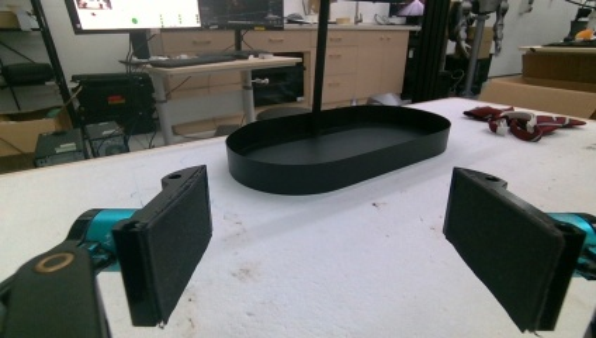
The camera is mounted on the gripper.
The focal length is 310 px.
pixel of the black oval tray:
column 338, row 148
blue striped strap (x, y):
Not found
